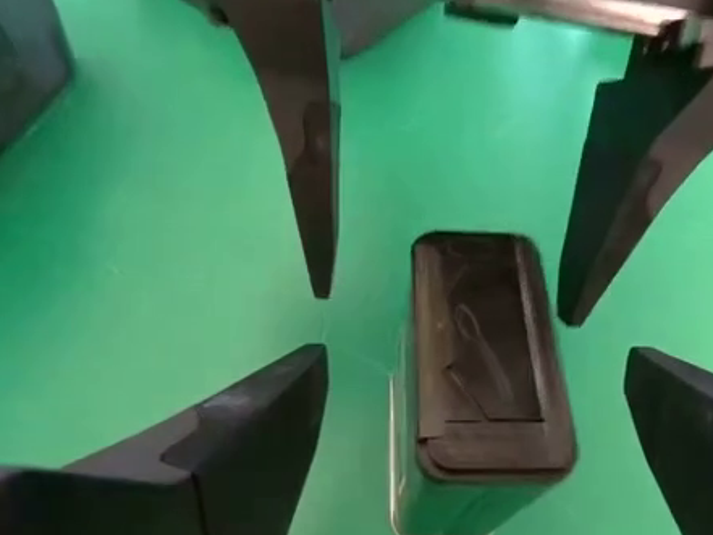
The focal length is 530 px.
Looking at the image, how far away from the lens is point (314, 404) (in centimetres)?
10.0

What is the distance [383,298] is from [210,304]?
0.217ft

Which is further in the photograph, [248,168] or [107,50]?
[107,50]

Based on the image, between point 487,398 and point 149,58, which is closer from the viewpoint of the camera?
point 487,398

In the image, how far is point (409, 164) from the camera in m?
0.252

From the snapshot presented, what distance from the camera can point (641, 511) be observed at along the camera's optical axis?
6.42 inches

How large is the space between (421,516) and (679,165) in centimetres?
10.6

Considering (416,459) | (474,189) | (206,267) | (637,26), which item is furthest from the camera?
(474,189)

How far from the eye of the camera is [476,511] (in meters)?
0.116

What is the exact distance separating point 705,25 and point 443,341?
9.5 cm

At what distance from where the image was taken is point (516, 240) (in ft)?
0.407

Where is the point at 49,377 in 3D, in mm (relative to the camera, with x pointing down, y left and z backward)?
(38, 104, -190)

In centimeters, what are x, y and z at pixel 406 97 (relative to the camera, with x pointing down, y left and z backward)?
(-9.0, -2.7, -28.0)

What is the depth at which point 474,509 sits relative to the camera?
0.374 feet

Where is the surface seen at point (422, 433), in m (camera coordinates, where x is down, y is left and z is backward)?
(0.032, -0.013, -0.098)

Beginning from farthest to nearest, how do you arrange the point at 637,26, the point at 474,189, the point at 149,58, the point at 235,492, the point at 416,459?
1. the point at 149,58
2. the point at 474,189
3. the point at 637,26
4. the point at 416,459
5. the point at 235,492

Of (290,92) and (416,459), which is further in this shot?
(290,92)

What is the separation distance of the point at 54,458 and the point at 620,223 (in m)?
0.184

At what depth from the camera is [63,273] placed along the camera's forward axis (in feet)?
0.702

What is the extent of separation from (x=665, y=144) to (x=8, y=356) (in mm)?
217

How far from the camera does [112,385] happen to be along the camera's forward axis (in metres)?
0.188

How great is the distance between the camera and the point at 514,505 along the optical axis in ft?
0.357

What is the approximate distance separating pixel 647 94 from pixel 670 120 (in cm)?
1.7
